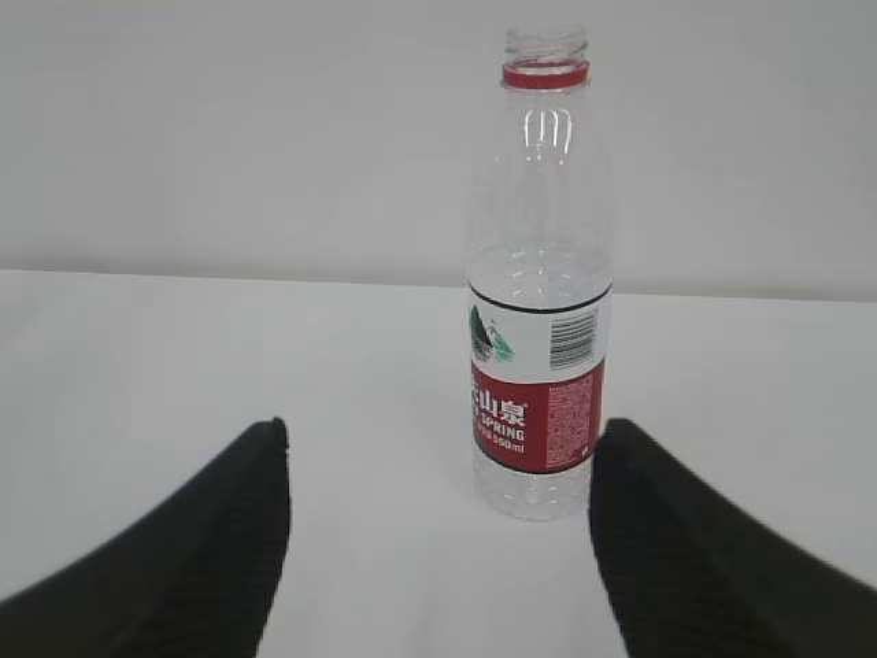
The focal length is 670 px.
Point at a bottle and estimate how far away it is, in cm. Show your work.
Position in the image: (540, 209)
Opposite edges: (467, 274), (611, 274)
Apparent span = 611 − 467 = 144 px
Physical span ≈ 5.9 cm
Depth = focal length × physical span ÷ apparent span = 670 × 5.9 ÷ 144 = 27.5 cm
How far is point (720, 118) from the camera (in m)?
0.458
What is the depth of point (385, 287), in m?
0.548
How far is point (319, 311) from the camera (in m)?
0.518
